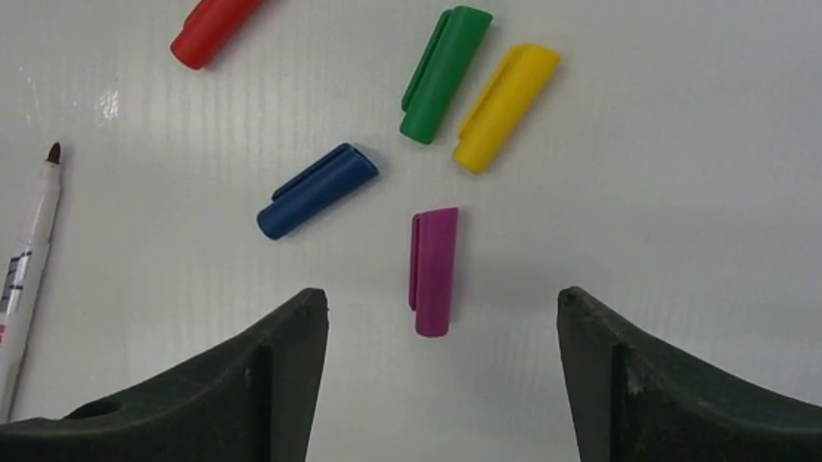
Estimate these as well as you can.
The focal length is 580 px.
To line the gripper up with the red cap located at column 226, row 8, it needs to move 6 cm left.
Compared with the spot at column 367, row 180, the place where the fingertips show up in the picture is lower.
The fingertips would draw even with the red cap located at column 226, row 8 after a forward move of 8 cm.
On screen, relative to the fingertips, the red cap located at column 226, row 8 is higher.
